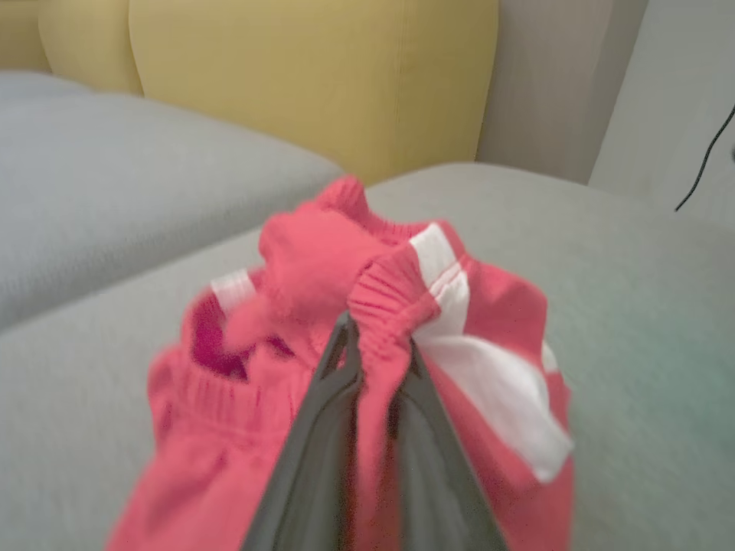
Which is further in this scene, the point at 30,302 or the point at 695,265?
the point at 30,302

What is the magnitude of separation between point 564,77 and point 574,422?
0.729 metres

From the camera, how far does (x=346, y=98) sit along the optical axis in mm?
661

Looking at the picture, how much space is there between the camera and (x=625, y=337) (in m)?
0.234

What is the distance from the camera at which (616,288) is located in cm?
28.0

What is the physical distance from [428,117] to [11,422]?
2.156 ft

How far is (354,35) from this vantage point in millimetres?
603

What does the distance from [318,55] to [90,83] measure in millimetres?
1527

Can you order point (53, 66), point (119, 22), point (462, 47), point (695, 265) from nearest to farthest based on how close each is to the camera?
point (695, 265), point (462, 47), point (119, 22), point (53, 66)

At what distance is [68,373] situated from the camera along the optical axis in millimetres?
206

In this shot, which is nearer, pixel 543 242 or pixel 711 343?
pixel 711 343

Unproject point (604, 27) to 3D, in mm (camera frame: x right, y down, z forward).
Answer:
(401, -420, 628)

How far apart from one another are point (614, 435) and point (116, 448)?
236 mm

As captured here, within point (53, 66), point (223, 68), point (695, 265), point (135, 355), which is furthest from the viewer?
point (53, 66)

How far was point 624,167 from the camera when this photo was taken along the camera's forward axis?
0.850 m

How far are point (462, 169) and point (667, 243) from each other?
265 mm

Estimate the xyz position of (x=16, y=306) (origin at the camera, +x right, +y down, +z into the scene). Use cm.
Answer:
(-35.7, 3.1, 36.8)

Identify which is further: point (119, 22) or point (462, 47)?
point (119, 22)

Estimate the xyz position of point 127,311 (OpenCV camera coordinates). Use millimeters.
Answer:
(-167, 25, 257)

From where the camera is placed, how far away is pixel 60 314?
25.8 cm

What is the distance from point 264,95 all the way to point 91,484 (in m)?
0.823

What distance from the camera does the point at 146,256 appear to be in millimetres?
441

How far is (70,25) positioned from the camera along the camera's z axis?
5.028ft
